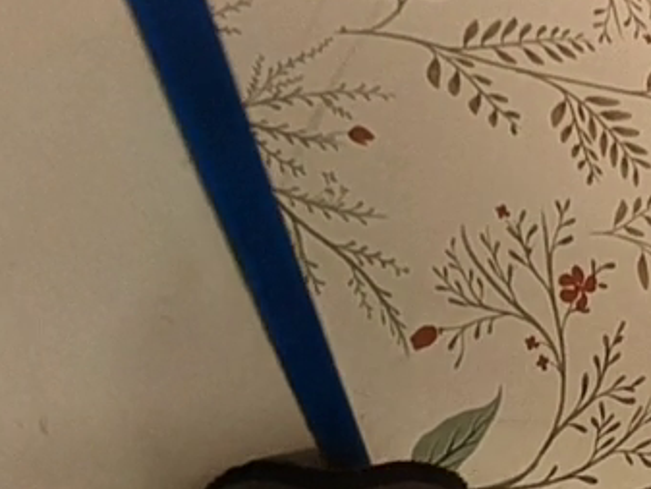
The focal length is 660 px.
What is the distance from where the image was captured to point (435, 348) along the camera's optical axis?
0.597 feet

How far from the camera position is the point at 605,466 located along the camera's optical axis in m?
0.180

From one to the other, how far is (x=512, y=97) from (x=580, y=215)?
4.3 cm

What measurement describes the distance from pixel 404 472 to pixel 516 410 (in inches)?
4.38

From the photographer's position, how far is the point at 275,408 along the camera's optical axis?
0.254 ft

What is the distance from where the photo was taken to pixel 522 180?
194 millimetres

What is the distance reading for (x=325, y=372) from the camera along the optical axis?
7.8 cm

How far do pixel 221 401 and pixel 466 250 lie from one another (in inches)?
4.98

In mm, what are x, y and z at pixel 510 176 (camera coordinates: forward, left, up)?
(194, -56, 21)

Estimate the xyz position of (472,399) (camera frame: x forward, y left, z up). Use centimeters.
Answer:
(18.0, -4.2, -4.4)

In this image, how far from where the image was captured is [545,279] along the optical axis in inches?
7.45

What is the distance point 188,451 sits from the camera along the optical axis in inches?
3.01

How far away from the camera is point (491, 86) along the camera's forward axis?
199 millimetres

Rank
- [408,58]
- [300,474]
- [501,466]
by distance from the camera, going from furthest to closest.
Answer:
[408,58] > [501,466] > [300,474]

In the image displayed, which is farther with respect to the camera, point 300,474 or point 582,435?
point 582,435

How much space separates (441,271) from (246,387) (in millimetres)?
120

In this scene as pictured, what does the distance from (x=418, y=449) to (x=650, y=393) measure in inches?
3.05

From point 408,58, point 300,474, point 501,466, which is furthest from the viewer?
point 408,58

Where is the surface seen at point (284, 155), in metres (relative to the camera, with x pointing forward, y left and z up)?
(0.188, 0.012, 0.026)

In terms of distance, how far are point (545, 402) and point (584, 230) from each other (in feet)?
0.178

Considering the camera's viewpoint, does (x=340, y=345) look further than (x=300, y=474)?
Yes

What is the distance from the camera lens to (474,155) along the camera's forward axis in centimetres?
19.4

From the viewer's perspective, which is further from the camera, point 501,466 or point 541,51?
point 541,51
